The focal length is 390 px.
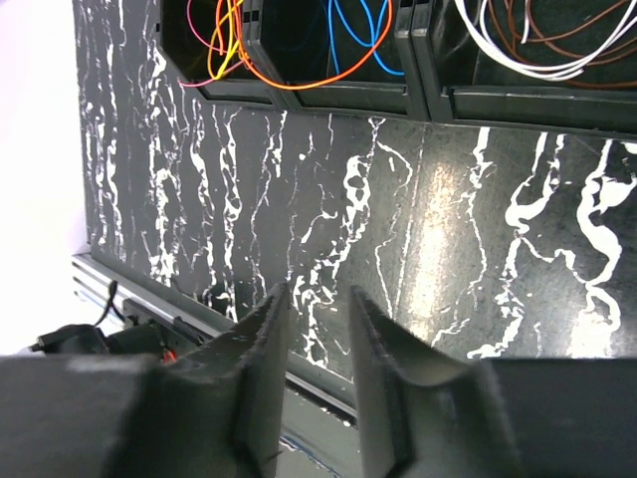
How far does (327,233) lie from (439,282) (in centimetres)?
10.7

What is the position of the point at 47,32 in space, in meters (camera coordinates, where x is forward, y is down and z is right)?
(0.608, -0.332, -0.434)

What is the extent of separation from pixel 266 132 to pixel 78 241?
1.706 ft

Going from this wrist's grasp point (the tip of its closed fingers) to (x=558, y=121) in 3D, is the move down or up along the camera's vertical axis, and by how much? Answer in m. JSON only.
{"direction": "up", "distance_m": 0.083}

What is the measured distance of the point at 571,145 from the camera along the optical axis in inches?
8.98

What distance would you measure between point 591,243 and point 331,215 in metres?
0.19

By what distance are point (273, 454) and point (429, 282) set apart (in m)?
0.22

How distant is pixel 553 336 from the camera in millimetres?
249

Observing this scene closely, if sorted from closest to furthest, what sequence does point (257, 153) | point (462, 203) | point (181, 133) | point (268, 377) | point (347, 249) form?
1. point (268, 377)
2. point (462, 203)
3. point (347, 249)
4. point (257, 153)
5. point (181, 133)

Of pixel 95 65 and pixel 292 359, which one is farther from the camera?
pixel 95 65

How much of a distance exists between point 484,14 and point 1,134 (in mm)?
698

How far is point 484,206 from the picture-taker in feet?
0.86

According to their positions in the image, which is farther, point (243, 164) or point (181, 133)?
point (181, 133)

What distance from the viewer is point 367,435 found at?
83mm

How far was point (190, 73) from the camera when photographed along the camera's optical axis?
0.35 meters

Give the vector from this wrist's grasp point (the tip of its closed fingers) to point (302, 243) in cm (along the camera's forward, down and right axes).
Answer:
(22.0, -1.9, -1.7)

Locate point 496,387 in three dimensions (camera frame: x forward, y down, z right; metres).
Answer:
(0.033, 0.012, 0.015)

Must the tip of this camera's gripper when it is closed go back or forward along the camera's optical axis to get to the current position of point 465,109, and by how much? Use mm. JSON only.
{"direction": "forward", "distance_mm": 75}

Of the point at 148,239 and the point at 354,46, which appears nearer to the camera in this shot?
the point at 354,46

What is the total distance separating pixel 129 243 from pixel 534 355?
21.36 inches

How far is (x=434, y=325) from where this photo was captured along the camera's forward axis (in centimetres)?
29.9

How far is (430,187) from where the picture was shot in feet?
0.94

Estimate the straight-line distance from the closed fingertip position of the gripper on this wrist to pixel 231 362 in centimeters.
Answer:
7.4

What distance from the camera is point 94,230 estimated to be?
0.65 metres

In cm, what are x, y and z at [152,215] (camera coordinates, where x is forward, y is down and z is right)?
(52.8, -3.8, -23.0)

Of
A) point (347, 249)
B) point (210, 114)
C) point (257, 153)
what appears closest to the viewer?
point (347, 249)

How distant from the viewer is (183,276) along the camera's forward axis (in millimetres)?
503
